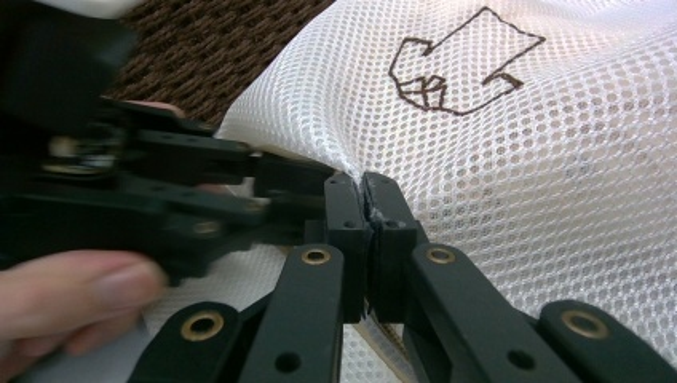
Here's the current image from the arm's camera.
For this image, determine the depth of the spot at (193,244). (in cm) 12.1
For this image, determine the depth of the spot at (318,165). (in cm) 14.1
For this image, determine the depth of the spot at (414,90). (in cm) 17.3
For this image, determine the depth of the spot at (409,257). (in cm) 7.4
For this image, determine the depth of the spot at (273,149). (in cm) 15.8
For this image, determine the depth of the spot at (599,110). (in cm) 11.8
